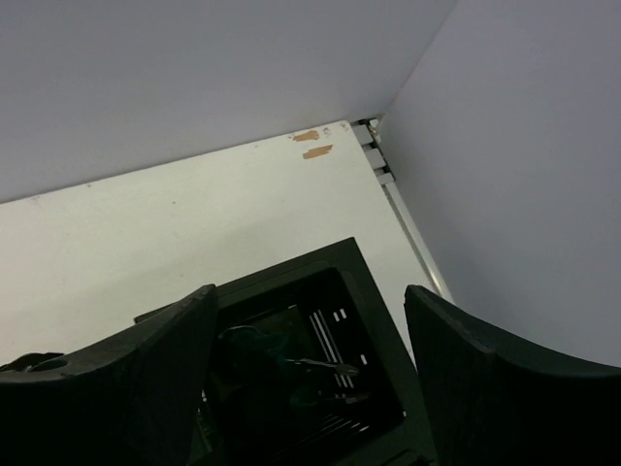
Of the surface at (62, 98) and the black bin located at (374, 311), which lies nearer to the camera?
The black bin located at (374, 311)
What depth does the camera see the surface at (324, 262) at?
181 mm
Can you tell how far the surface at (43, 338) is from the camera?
253 mm
